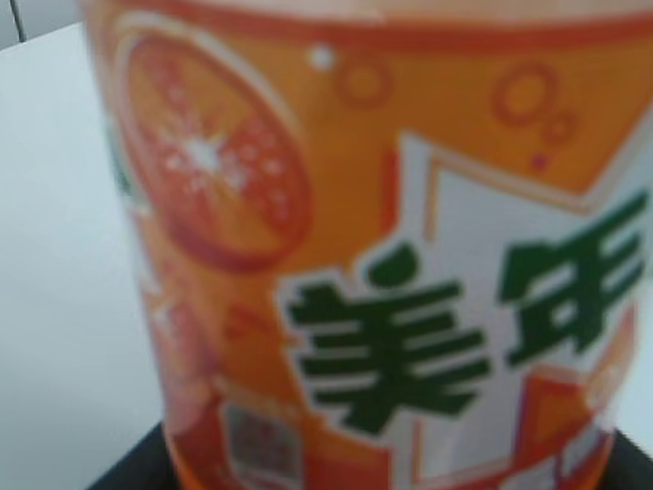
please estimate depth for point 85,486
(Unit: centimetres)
20 cm
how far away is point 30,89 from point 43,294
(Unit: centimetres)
19 cm
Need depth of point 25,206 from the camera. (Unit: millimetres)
320 mm
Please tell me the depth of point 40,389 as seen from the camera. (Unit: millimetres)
233 mm
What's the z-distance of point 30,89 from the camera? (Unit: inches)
16 in
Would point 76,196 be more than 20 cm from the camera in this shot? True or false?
True
